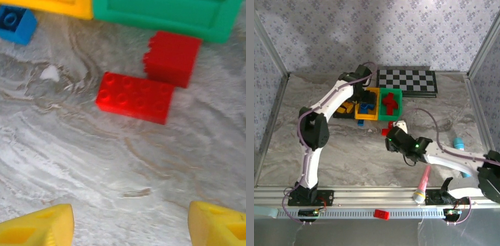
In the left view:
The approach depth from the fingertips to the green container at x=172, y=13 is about 13.2 cm.
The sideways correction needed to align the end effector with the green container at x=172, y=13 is 3.5 cm right.
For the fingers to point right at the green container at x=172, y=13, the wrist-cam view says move up.
